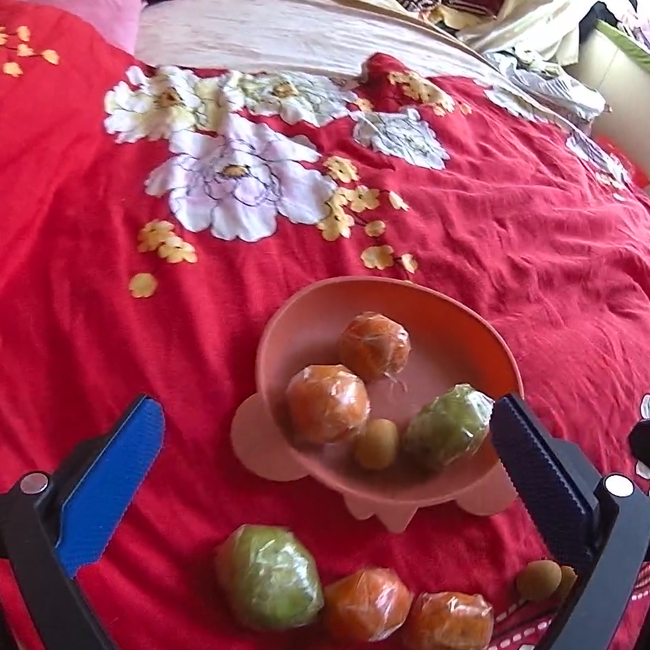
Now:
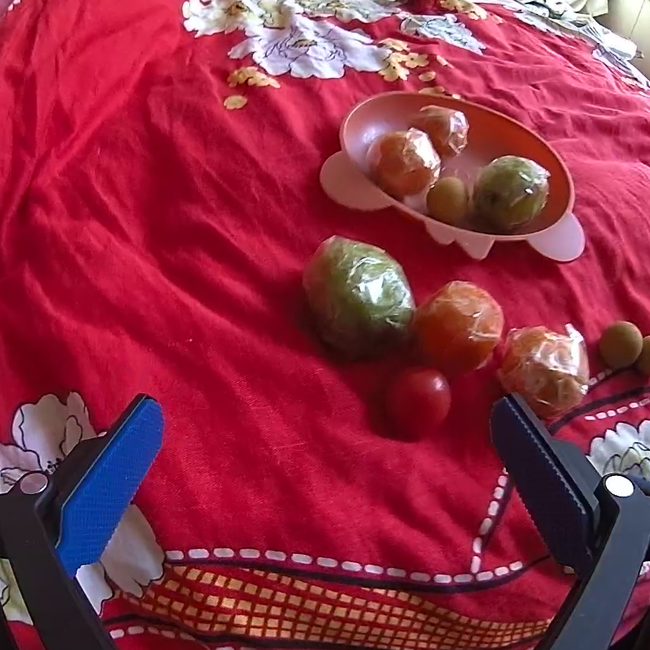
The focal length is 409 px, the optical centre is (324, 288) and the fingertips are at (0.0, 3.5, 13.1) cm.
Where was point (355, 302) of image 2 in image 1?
[262, 615]
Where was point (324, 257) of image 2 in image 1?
[232, 557]
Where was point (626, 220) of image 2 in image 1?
[577, 427]
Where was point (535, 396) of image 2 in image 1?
out of view
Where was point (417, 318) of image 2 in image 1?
[325, 611]
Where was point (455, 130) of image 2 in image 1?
[393, 357]
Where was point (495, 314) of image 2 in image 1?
[401, 608]
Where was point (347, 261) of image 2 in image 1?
[253, 573]
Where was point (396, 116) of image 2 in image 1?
[329, 315]
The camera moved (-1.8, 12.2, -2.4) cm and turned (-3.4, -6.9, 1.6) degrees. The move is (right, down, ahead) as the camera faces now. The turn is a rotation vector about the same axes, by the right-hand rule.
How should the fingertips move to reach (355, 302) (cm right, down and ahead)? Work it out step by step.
In image 1: (262, 615)
Lens distortion: too large to triangulate
Estimated depth ≈ 16.1 cm
Right of the camera = (x - centre x) · depth / focal length = (355 - 324) · 16.1 / 409 = 1.2 cm
Down from the camera = (y - centre y) · depth / focal length = (302 - 288) · 16.1 / 409 = 0.6 cm
From the fingertips = (right, down, depth) - fingertips = (1.2, 0.6, 16.1) - (0.0, 3.5, 13.1) = (1.2, -2.9, 3.0) cm
Would the fingertips close on that exact spot? no
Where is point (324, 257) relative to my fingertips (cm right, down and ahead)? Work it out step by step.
In image 1: (232, 557)
Lens distortion: too large to triangulate
Estimated depth ≈ 17.7 cm
Right of the camera = (x - centre x) · depth / focal length = (324 - 324) · 17.7 / 409 = 0.0 cm
Down from the camera = (y - centre y) · depth / focal length = (257 - 288) · 17.7 / 409 = -1.3 cm
From the fingertips = (right, down, depth) - fingertips = (0.0, -1.3, 17.7) - (0.0, 3.5, 13.1) = (0.0, -4.8, 4.6) cm
Would the fingertips close on that exact spot? no
